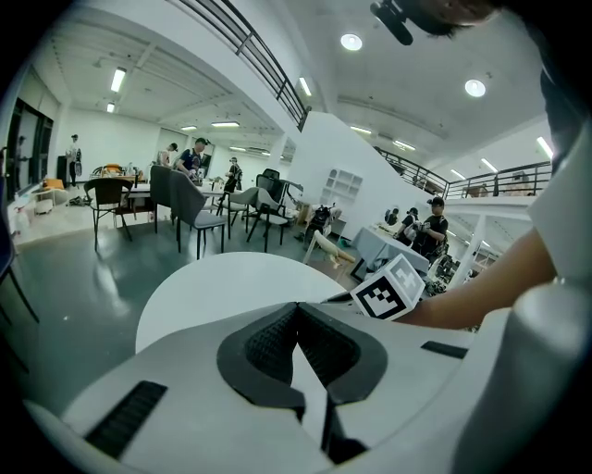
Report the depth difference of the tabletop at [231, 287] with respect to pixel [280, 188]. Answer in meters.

Around -2.74 m.

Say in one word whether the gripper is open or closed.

Closed

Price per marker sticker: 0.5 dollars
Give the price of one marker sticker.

0.5 dollars

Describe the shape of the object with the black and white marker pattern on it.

A cube

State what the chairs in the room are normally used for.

They are normally used for sitting on.

